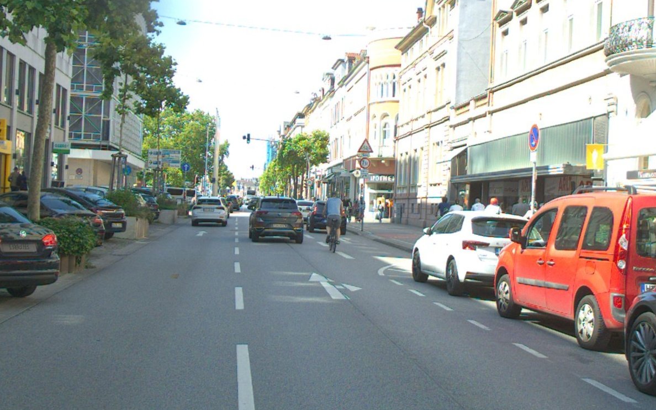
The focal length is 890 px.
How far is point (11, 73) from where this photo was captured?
156 ft

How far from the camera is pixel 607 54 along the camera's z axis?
81.5ft

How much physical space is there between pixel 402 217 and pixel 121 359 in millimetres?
52722

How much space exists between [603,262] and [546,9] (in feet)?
84.9

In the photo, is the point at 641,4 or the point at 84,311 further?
the point at 641,4

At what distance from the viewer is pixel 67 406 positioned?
6.47 metres

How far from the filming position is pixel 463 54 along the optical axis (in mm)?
47988

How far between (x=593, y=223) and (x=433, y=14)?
4535 centimetres

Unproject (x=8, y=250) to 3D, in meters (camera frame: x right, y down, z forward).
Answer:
(-4.37, 0.59, 12.13)

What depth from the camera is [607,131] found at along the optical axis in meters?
27.4

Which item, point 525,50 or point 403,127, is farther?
point 403,127

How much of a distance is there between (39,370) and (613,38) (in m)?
20.1

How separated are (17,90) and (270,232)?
954 inches

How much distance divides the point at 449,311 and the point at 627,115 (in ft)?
51.2

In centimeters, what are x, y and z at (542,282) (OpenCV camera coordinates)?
(280, 97, 1165)

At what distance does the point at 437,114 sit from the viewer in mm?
51813

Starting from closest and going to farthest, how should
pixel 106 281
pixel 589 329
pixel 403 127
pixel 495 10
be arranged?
pixel 589 329
pixel 106 281
pixel 495 10
pixel 403 127

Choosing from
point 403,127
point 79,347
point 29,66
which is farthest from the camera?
point 403,127

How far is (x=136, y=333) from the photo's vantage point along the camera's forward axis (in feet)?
33.0

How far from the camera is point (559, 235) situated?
37.7 ft

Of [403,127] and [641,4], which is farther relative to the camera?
[403,127]

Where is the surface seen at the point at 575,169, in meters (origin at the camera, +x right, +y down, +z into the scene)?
(7.79, -1.06, 28.18)

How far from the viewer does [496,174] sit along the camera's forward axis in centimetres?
3547
